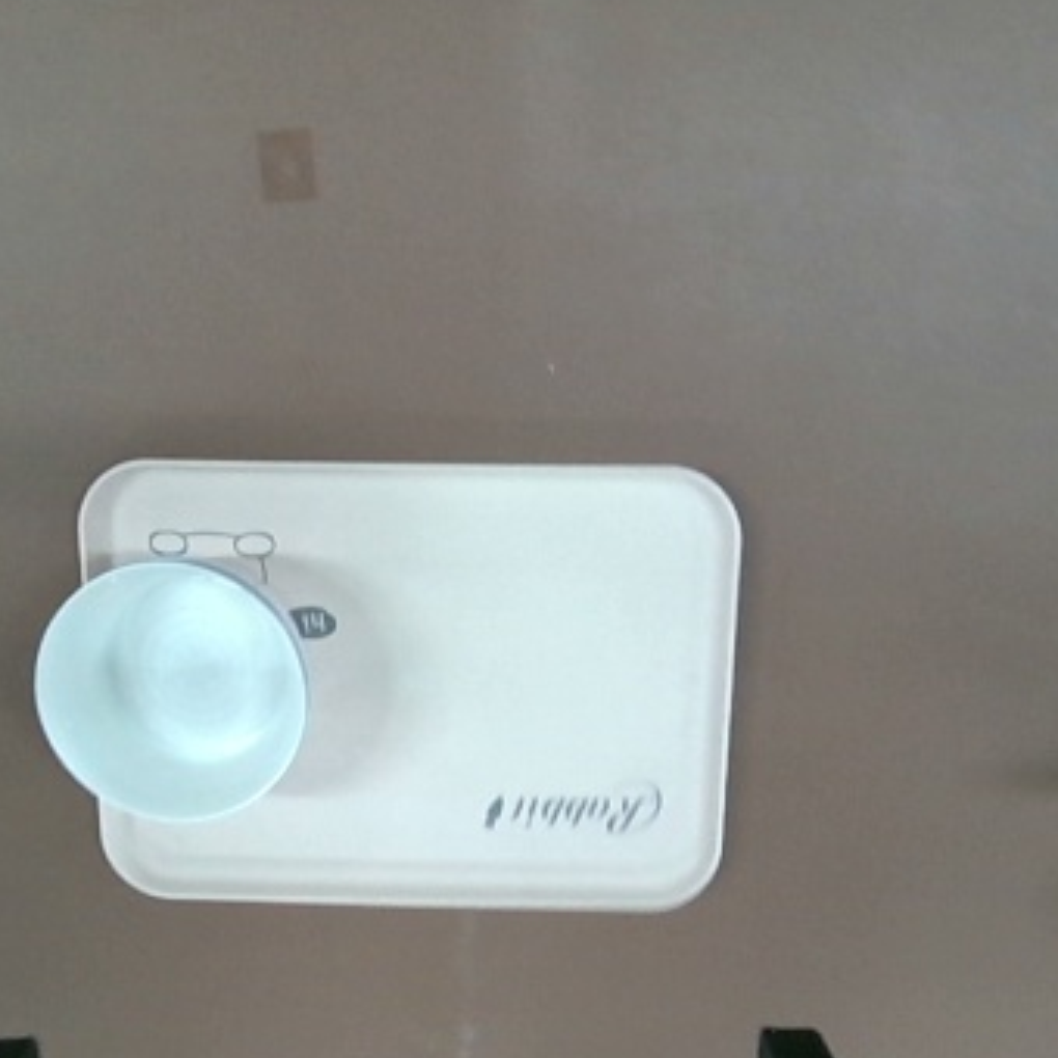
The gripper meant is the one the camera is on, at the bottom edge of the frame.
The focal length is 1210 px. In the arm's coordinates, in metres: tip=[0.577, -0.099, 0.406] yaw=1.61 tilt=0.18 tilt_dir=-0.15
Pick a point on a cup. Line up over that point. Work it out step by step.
Cup: pixel (172, 670)
Going straight down, the gripper lands at: (488, 502)
Error right in the picture: about -0.149 m
Error up in the picture: about -0.074 m
Picture right, in the arm's axes = (cos(yaw), sin(yaw)) = (cos(1.61), sin(1.61)) = (-0.039, 0.999)
Picture up, in the arm's axes = (-sin(yaw), cos(yaw)) = (-0.999, -0.039)
Move = error right * picture right + error up * picture up = -0.149 * (-0.039, 0.999) + (-0.074) * (-0.999, -0.039) = (0.080, -0.146) m
Goal = tip + move = (0.577, -0.099) + (0.080, -0.146) = (0.657, -0.245) m
Length of the move = sqrt(0.080^2 + (-0.146)^2) = 0.166 m
Already lined up (within 0.02 m)? 0.166 >= 0.02, so no
